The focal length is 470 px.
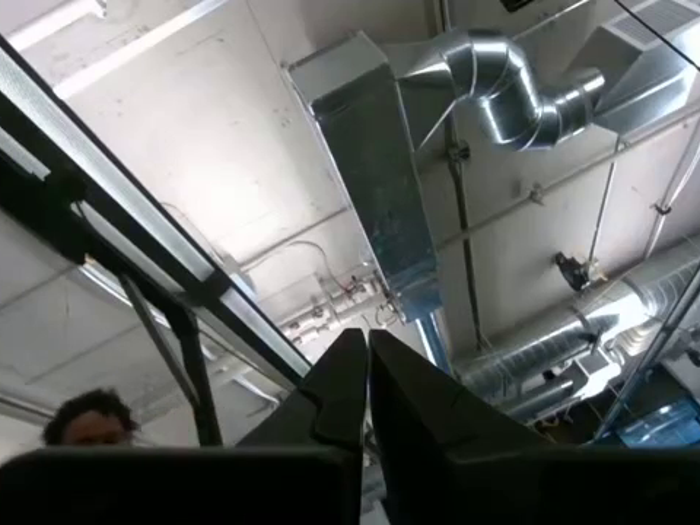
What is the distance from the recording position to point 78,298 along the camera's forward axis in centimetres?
183.3

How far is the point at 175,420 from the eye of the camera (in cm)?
265.1

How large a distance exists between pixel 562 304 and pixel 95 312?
9.827 ft

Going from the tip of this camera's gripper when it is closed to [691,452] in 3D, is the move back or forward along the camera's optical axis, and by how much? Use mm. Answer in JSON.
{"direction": "back", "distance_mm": 73}

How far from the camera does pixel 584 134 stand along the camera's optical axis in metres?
2.323

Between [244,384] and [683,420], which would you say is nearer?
[244,384]

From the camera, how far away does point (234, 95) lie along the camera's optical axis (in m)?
1.520

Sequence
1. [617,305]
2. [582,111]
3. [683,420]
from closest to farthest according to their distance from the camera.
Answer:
[582,111] → [617,305] → [683,420]

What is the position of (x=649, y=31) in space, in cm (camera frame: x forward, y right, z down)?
(165.0, 101.1, -78.1)

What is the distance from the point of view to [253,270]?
6.933 feet

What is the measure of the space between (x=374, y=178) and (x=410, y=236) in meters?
0.382

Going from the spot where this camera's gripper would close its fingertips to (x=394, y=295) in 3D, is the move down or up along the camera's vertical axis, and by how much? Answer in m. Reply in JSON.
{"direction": "down", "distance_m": 0.134}

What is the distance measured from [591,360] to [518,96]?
2.694 m

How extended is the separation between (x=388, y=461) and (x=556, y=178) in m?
2.659

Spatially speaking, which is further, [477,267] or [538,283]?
[538,283]

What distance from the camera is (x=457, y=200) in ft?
7.668

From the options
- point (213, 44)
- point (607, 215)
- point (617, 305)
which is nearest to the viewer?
point (213, 44)

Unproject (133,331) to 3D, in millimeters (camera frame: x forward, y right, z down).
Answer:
(2071, -975, 312)

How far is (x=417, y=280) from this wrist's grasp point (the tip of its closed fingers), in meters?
2.114

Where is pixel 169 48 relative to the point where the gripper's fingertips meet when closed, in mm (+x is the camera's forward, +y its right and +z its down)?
(1238, -529, -641)

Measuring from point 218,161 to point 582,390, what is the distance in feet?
10.816

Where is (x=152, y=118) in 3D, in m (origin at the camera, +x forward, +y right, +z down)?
(1.468, -0.628, -0.456)

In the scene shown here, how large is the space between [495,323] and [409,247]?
1.619 m

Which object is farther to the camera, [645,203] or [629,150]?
[645,203]

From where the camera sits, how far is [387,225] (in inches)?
73.06

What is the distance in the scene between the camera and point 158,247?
905 millimetres

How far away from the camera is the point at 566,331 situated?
3380mm
